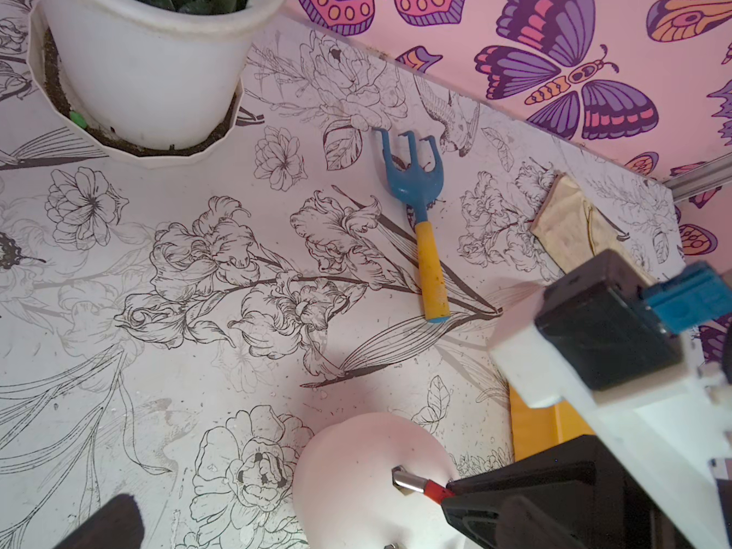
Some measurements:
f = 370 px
Estimate how far from the lens the blue connector is. Measure in millimeters. Use a full sentence. Answer: The blue connector is at a depth of 102 mm.
Would you need to slide right to line up with the yellow handle seen at (432, 278)? Reply YES or NO. Answer: YES
Aligning with the blue connector. Lateral correction? Vertical correction (millimeters)? Use a full sentence. Answer: To point right at the blue connector, I need to shift 104 mm to the right and 45 mm up.
Please tell me the depth of the yellow handle seen at (432, 278) as seen from the camera. Measure in millimeters. Use a full sentence. Answer: The distance from the camera to the yellow handle seen at (432, 278) is 387 mm.
